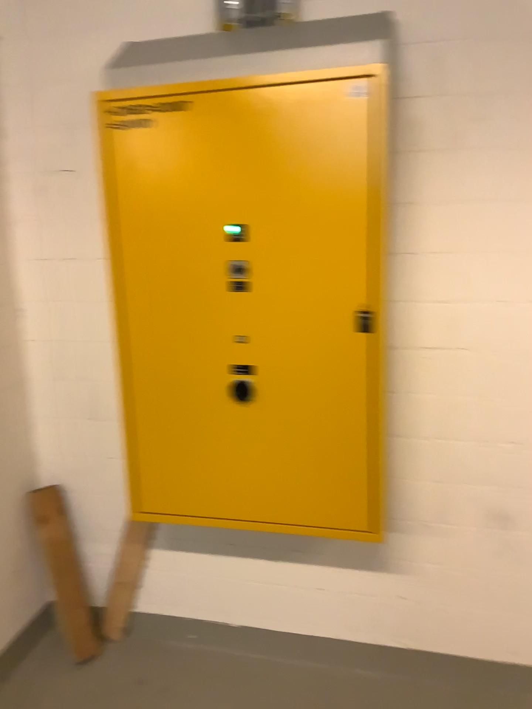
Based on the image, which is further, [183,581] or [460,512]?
[183,581]

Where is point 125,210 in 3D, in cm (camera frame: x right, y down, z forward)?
(-40, -39, 169)

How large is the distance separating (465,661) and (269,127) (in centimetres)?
190

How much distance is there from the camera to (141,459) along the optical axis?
1.84 m

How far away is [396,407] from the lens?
1950 millimetres

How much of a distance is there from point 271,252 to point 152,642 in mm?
1614

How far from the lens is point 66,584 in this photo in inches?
88.0

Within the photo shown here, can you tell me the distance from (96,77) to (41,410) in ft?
3.91

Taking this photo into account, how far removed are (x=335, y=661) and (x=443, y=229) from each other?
1570 mm

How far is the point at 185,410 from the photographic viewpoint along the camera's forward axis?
1.77 m

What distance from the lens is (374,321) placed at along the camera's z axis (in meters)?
1.89

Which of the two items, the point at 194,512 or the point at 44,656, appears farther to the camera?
the point at 44,656

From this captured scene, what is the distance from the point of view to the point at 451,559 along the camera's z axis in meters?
2.02

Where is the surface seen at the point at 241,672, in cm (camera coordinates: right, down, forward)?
(-9, 118, 214)

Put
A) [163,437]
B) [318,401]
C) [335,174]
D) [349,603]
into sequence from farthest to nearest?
[349,603], [163,437], [318,401], [335,174]

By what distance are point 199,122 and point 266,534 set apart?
4.49ft

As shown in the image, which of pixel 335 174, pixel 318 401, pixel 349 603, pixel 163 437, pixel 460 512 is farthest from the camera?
pixel 349 603

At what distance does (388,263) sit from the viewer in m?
1.87

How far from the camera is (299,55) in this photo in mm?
1605

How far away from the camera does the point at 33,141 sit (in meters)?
2.03

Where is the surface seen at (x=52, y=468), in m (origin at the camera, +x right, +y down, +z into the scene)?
(-0.82, 0.47, 2.28)

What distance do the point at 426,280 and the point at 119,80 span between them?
1082 millimetres
